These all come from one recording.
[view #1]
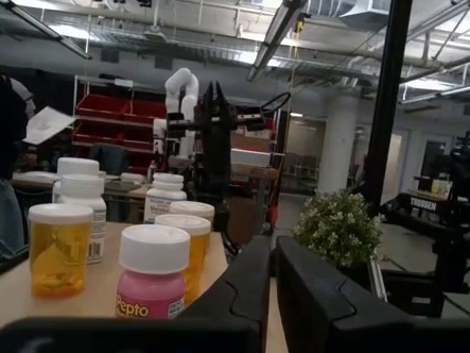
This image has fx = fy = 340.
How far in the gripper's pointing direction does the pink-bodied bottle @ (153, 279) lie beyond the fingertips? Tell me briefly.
10.3 centimetres forward.

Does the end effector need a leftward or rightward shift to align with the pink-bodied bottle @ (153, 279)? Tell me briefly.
Left!

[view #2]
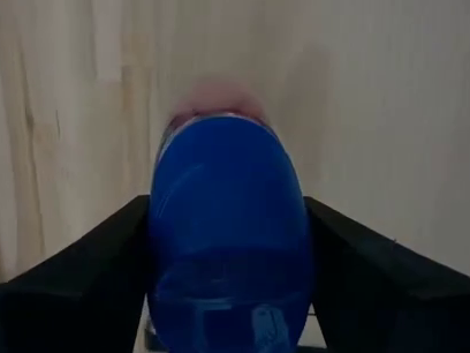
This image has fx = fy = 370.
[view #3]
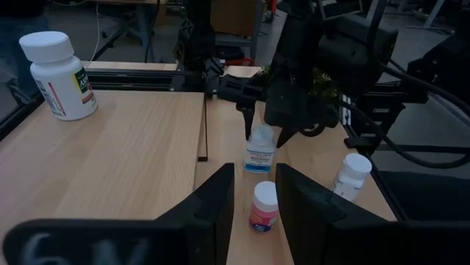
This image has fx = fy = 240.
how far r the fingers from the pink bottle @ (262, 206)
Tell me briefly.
21.8 centimetres from the fingertips.

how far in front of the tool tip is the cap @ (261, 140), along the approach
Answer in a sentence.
It's 27.4 centimetres.

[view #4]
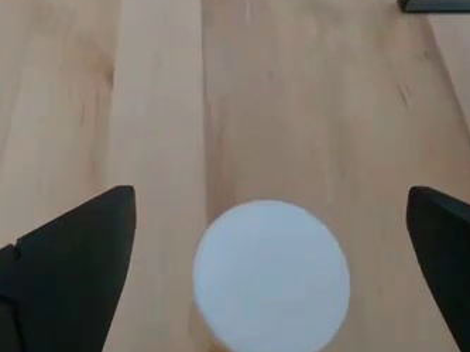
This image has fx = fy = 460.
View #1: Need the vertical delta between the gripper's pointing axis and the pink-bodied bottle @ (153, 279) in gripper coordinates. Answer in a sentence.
I'd say 7.8 centimetres down.

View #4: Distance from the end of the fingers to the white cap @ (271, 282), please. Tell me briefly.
approx 2.9 centimetres

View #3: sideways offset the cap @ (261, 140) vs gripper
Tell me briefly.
3.1 centimetres right or so.

